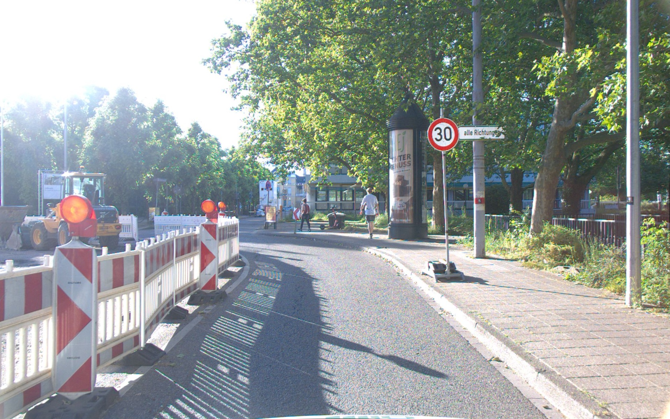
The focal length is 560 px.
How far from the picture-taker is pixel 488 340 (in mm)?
6456

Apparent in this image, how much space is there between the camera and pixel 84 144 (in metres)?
46.8

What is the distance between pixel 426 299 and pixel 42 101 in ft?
131

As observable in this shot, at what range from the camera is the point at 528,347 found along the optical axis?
5531 millimetres

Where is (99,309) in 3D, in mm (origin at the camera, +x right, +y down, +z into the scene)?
(-1793, 731, 4192)

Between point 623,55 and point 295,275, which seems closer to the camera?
point 623,55

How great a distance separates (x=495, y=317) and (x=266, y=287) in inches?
185

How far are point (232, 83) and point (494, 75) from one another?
10.0m

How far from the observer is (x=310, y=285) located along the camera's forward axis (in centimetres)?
1053

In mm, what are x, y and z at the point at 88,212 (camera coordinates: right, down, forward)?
(-8826, 220, 19704)

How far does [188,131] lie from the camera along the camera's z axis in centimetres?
6013

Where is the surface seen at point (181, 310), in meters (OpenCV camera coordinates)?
(-2.13, 1.34, 7.57)

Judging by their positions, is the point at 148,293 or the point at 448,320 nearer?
the point at 148,293

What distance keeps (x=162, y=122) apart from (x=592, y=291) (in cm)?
4367

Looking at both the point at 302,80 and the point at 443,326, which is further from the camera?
the point at 302,80

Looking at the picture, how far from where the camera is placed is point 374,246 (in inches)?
710

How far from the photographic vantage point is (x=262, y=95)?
21559 millimetres

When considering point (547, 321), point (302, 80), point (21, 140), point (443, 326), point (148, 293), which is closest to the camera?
point (148, 293)

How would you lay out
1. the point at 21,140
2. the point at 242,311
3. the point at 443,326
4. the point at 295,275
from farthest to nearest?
1. the point at 21,140
2. the point at 295,275
3. the point at 242,311
4. the point at 443,326

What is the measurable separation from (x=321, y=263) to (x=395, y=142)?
27.8ft

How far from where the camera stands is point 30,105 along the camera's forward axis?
132 feet

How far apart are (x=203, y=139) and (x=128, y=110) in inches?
870

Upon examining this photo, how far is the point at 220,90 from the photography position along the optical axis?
2174cm
